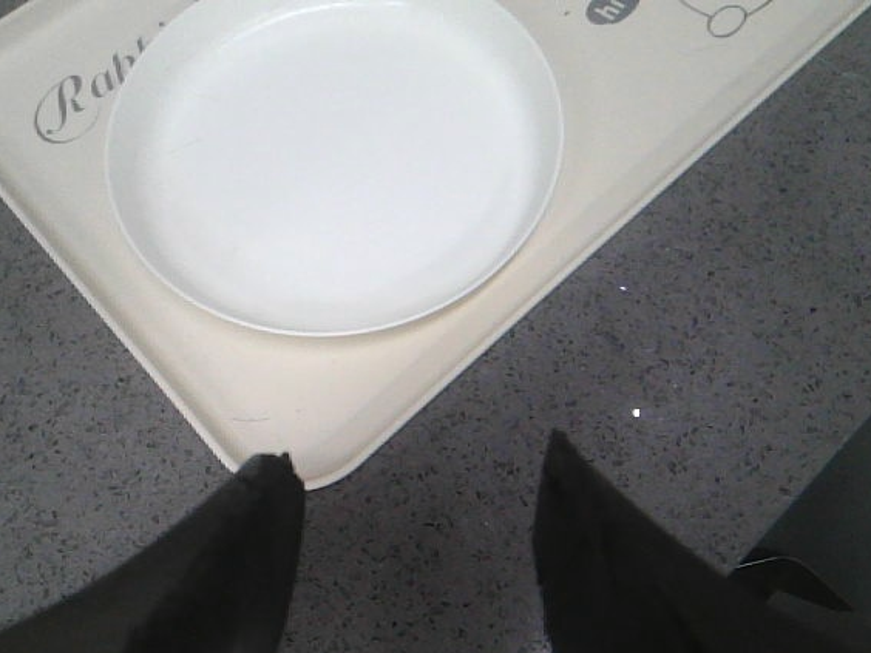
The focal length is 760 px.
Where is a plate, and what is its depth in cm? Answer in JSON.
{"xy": [328, 169], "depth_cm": 32.1}
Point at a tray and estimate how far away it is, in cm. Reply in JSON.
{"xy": [657, 77], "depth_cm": 33.3}
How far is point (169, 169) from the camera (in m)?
0.33
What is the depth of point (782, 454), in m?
0.27
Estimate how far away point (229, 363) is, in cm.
29.0
